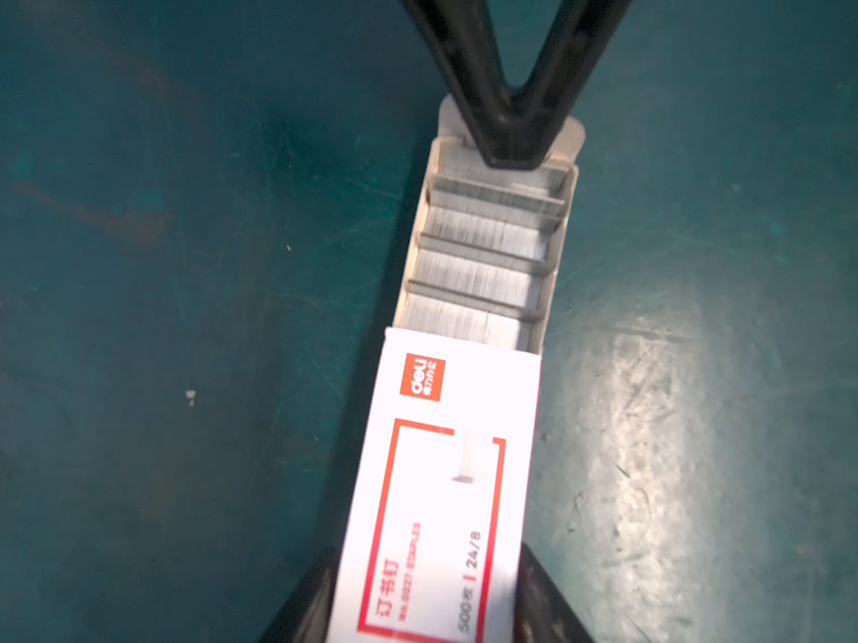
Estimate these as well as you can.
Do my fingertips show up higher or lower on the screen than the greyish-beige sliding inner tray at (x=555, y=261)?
lower

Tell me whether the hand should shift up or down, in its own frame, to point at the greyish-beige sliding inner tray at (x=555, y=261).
up

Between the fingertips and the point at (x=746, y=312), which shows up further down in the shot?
the fingertips

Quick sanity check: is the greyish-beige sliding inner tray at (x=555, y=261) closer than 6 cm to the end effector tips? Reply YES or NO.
NO

